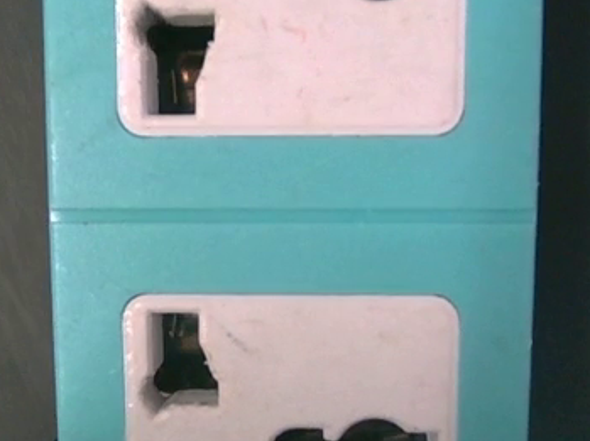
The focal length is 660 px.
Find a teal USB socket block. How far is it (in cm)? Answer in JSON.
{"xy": [296, 4], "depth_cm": 6.5}
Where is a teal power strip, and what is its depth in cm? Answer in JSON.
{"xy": [152, 215], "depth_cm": 6.7}
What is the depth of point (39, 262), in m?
0.10
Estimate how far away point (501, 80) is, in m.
0.07
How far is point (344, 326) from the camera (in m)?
0.07
